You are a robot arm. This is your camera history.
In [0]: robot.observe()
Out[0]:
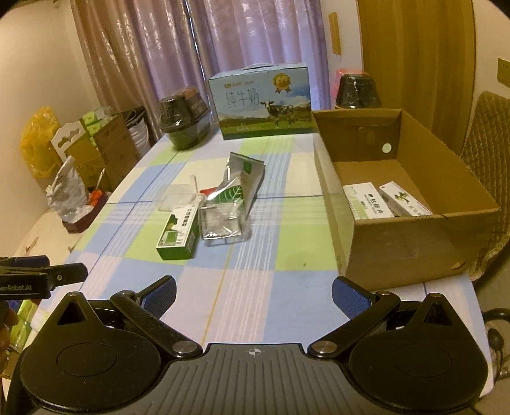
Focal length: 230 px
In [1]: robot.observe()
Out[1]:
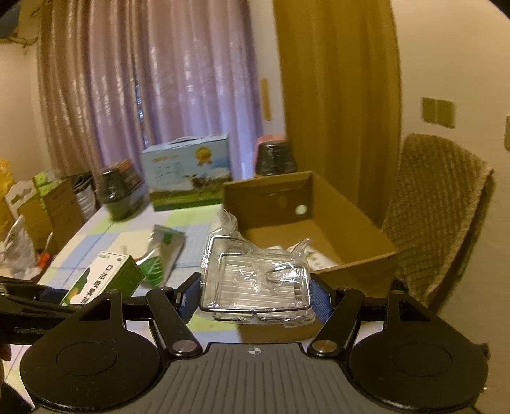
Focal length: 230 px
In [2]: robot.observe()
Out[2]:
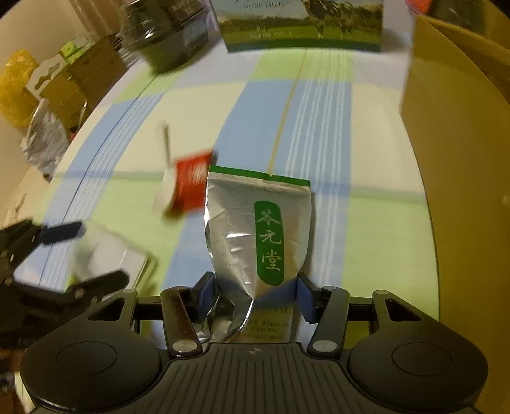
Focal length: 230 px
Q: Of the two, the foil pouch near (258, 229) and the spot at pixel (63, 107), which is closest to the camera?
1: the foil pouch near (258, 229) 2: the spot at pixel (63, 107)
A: 1: the foil pouch near (258, 229)
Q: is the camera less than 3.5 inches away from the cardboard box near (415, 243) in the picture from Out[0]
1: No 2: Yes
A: 1: No
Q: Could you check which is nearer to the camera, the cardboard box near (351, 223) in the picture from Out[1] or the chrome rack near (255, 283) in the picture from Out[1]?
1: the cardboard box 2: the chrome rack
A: 2: the chrome rack
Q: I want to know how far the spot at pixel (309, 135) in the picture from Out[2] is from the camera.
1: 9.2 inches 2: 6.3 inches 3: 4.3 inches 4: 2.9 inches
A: 1: 9.2 inches
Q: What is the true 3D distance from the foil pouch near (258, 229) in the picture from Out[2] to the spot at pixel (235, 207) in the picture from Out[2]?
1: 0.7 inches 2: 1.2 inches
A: 1: 0.7 inches
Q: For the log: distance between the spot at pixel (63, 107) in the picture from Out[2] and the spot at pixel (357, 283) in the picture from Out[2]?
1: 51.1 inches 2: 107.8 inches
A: 1: 51.1 inches
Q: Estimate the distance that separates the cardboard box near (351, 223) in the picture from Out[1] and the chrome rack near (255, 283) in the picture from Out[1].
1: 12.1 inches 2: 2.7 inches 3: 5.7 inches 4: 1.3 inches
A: 1: 12.1 inches
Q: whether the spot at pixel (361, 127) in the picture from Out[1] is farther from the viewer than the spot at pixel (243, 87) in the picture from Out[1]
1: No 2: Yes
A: 1: No
